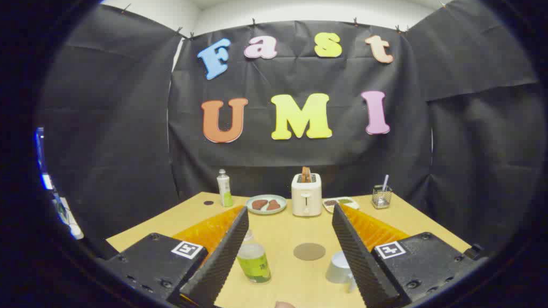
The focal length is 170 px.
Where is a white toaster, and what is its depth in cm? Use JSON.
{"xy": [306, 194], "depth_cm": 66.9}
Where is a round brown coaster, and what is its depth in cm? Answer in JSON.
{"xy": [309, 251], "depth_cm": 41.1}
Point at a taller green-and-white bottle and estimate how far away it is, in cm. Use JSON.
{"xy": [223, 188], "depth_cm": 74.5}
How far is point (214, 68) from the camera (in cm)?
103.3
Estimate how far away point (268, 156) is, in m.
0.967
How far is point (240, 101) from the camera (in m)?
1.014
